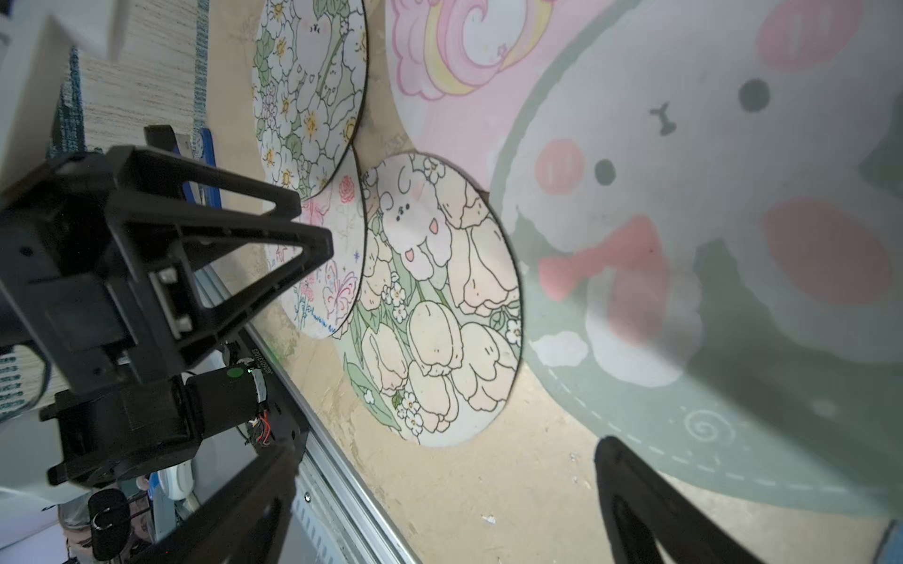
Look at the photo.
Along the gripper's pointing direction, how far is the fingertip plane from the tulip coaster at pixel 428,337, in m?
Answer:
0.106 metres
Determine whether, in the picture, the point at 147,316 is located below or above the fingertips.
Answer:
above
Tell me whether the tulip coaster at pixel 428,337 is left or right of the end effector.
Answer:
left
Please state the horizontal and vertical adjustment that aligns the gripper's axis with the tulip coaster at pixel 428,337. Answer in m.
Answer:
0.013 metres to the left / 0.036 metres down
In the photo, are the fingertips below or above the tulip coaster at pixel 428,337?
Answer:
below
